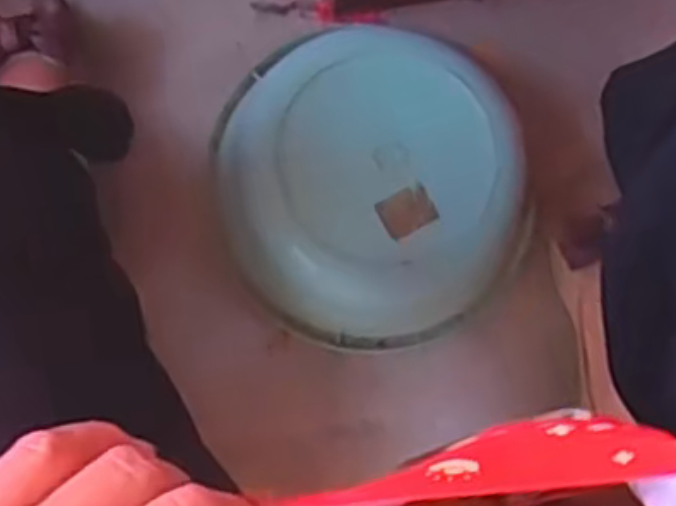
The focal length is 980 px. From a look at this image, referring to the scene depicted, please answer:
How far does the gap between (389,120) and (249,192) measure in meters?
0.11

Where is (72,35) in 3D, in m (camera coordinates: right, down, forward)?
(-0.197, -0.162, 0.711)

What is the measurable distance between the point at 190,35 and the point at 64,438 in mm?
566

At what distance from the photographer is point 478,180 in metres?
0.68

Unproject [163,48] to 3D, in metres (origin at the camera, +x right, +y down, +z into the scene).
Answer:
(-0.133, -0.157, 0.737)

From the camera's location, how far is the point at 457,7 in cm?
78.3

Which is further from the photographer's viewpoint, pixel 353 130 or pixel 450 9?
pixel 450 9

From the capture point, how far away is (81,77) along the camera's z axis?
0.71m

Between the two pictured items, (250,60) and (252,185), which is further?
(250,60)

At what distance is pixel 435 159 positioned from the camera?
67.2cm

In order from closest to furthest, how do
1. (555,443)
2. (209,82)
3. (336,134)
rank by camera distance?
(555,443), (336,134), (209,82)

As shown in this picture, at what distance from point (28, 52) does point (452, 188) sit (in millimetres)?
323

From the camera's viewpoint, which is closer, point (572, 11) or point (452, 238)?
point (452, 238)

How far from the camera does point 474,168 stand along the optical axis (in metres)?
0.68

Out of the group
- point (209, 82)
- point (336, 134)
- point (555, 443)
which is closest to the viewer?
point (555, 443)

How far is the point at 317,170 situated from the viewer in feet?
2.15

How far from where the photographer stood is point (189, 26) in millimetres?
761

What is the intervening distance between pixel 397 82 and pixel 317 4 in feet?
0.47

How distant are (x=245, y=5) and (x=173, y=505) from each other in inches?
24.42

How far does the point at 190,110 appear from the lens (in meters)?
0.74

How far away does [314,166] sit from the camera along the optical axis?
25.81 inches

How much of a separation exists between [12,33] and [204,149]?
166mm

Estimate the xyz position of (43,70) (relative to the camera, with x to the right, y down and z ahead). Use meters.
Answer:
(-0.215, -0.133, 0.697)
